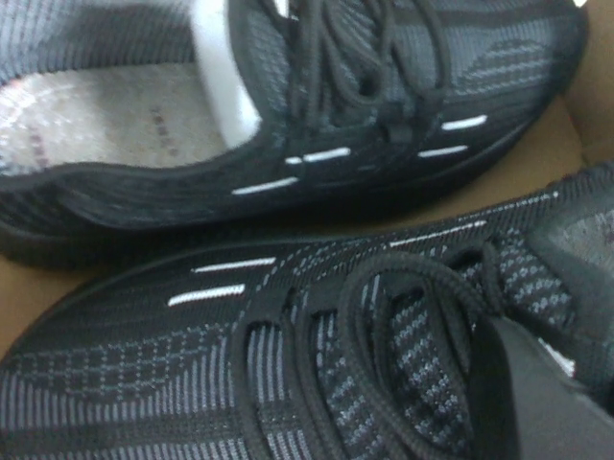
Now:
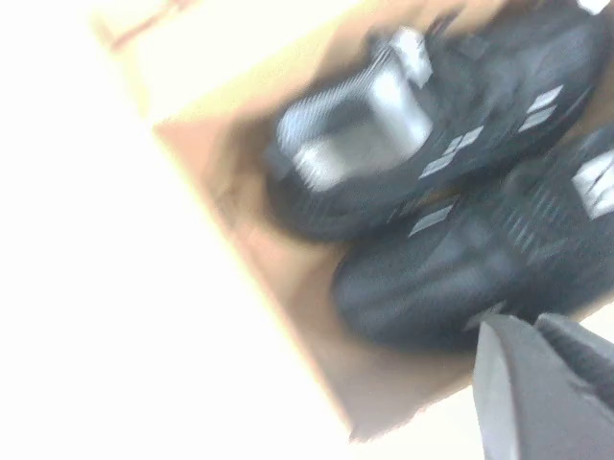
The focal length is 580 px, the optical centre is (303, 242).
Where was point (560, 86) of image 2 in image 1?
[494, 105]
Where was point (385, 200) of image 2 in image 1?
[156, 222]
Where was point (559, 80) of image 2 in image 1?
[494, 96]
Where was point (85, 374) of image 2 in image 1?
out of view
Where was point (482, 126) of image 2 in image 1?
[358, 137]
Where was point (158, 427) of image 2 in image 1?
out of view
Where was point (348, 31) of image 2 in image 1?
out of view
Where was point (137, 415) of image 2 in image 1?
out of view
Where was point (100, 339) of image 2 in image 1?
out of view
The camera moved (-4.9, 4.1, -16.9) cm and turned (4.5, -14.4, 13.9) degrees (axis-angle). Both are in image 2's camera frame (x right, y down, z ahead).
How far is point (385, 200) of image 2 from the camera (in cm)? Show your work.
Match in image 1: (156, 222)
Lens distortion: small
With the camera's turn undone = (156, 222) rotated by (-4.5, 14.4, -13.9) degrees = (308, 285)
Shift in y = 285 - 200 = 85 px
Pixels from centre = 285 - 242 = 43 px
Depth = (focal length · move down - pixels from centre · move ahead) / shift = (580 · 4.1 - 43 · (-16.9)) / 85 = (2378 - (-726.7)) / 85 = 3104.7 / 85 = 36.5 cm
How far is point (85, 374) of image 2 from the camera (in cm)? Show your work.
Match in image 1: out of view, so can't triangulate
Depth by eye ≈ 40.9 cm
